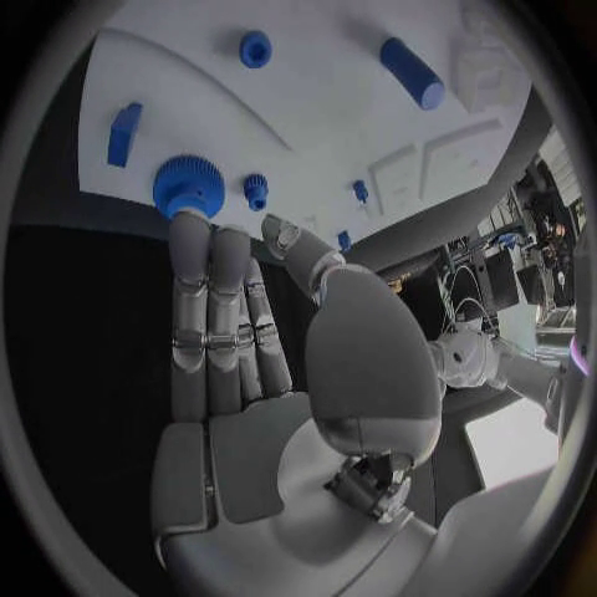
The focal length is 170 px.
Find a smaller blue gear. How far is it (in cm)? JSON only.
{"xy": [255, 189], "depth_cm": 12.2}
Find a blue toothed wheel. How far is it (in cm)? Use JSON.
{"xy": [189, 187], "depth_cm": 9.8}
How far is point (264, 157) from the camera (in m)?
0.113
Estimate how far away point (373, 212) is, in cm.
22.3
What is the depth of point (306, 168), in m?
0.133
